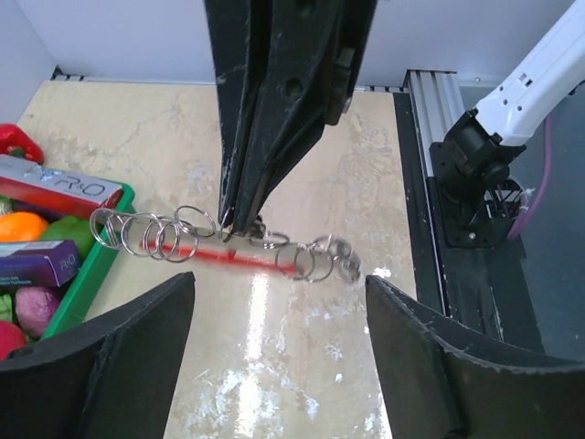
Operator: Is the green tray at (78, 299) left or right of the gripper, and by how much in centimetres?
Robot: Roughly 26.8 centimetres to the left for the green tray at (78, 299).
Operator: From this vantage point, how far off is the green tray at (78, 299) in centimetres?
Robot: 44.3 centimetres, roughly.
